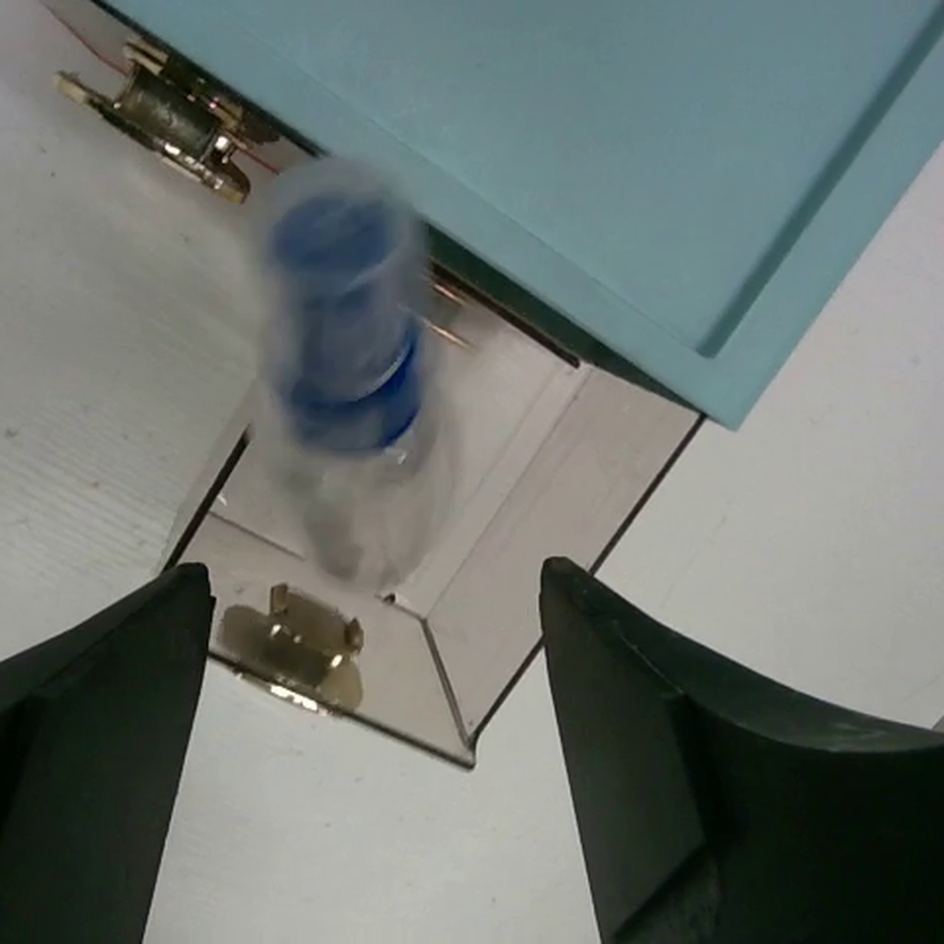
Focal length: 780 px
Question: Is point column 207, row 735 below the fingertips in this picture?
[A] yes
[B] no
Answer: A

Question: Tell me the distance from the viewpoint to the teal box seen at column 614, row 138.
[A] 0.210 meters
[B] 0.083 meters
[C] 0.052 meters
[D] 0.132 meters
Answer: D

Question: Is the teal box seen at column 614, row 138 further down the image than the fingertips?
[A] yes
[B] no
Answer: B

